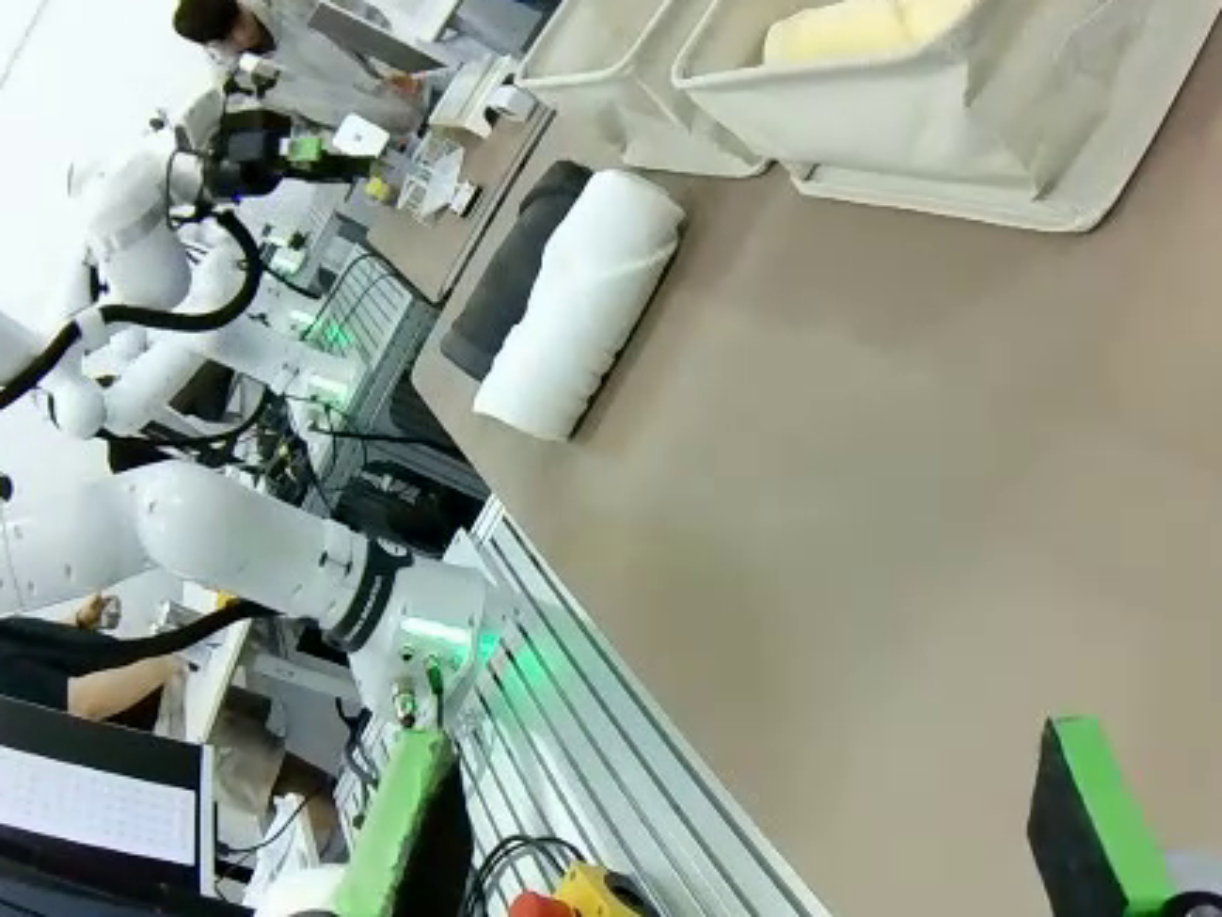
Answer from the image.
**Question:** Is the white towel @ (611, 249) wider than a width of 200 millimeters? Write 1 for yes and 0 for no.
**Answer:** 0

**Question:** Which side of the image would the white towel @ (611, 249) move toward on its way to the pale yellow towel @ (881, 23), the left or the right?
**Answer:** right

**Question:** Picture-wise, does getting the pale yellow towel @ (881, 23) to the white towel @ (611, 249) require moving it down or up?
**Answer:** down

